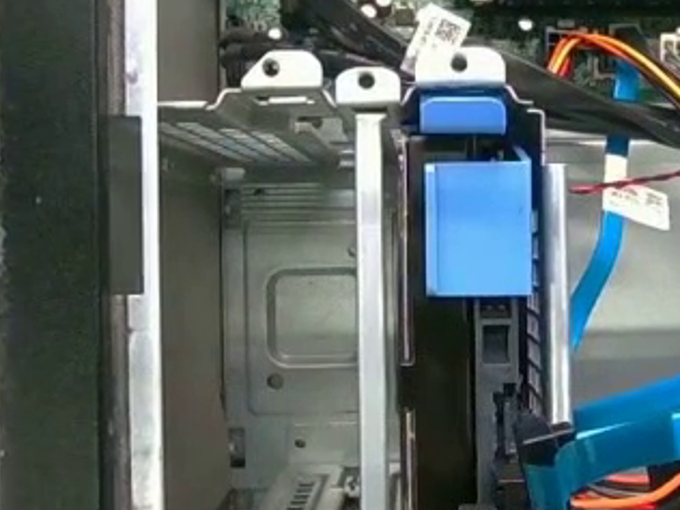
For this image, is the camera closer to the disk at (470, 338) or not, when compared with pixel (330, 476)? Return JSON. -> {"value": true}
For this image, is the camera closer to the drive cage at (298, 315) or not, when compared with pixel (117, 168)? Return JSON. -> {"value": false}
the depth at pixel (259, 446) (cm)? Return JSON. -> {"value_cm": 32.3}
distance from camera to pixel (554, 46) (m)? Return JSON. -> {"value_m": 0.278}
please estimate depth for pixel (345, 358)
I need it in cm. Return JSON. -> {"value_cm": 32.2}
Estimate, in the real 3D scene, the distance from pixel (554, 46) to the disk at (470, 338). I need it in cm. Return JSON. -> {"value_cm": 14.6}
